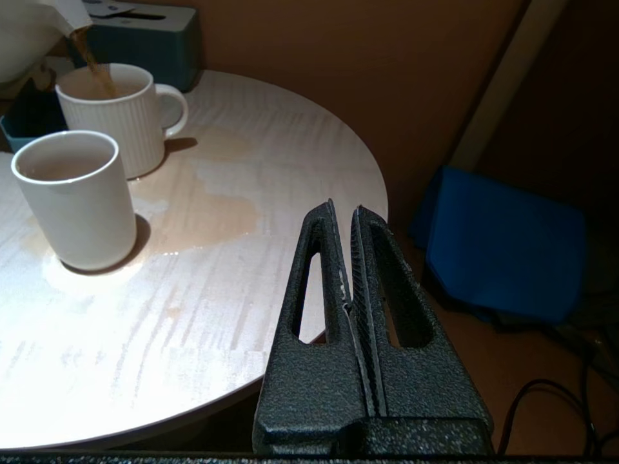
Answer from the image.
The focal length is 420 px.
Checking: how far is pixel (543, 98) from my camera right now?
Answer:
69.3 cm.
distance camera pixel (516, 385)
Answer:
63.1 cm.
So how far away from us is pixel (102, 437) in this picture?
Answer:
26.1 cm.
dist pixel (102, 437) to pixel (112, 133)?
Answer:
28.6 cm.
